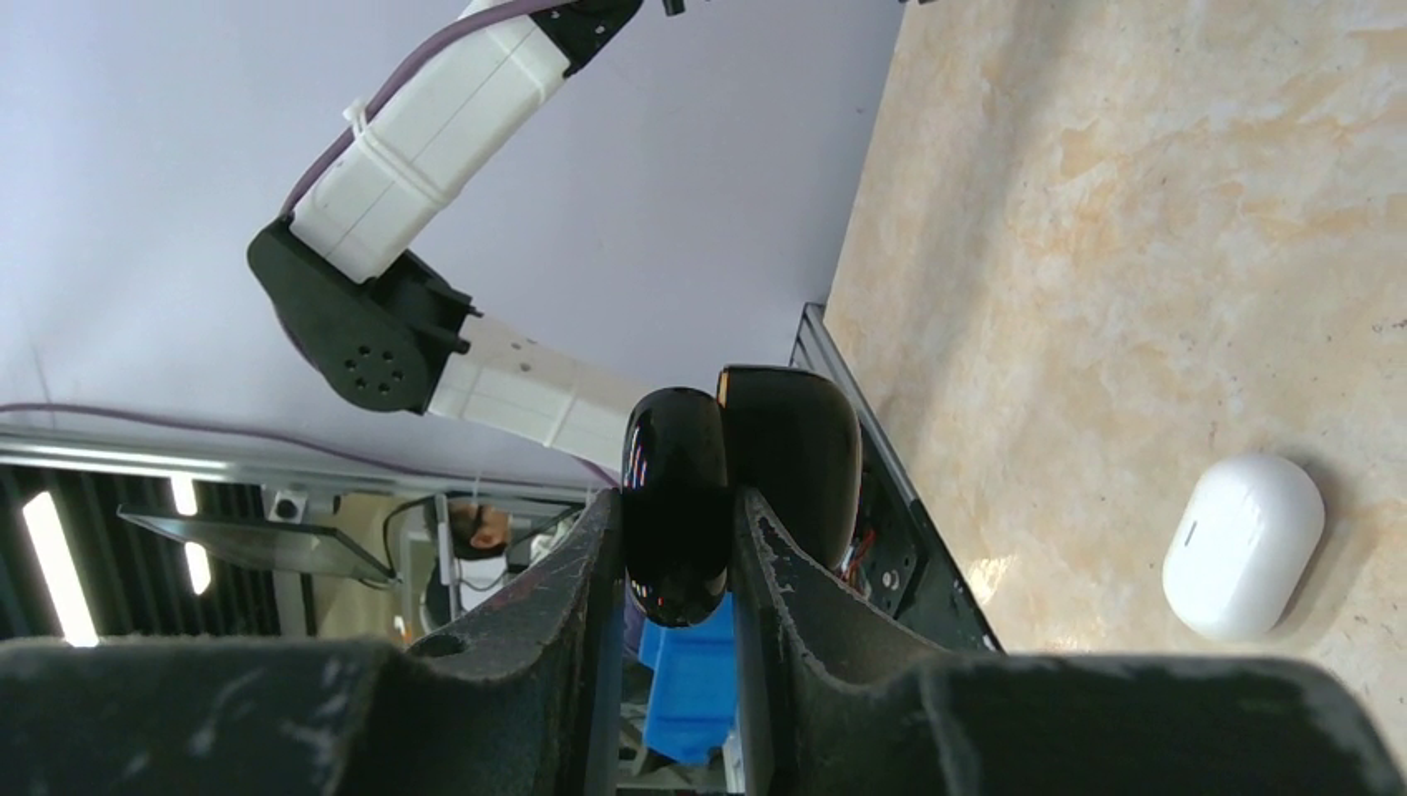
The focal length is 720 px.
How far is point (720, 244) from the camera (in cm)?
77.8
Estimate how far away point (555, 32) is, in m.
0.350
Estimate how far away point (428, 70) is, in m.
0.360
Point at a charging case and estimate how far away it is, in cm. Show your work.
Pixel: (1248, 534)
Endpoints: (1198, 631), (1284, 459)
Apparent size = √((1284 − 1198)² + (631 − 459)²) = 192 px
Physical size ≈ 6.5 cm
Depth = focal length × physical size / apparent size = 720 × 6.5 / 192 = 24.4 cm
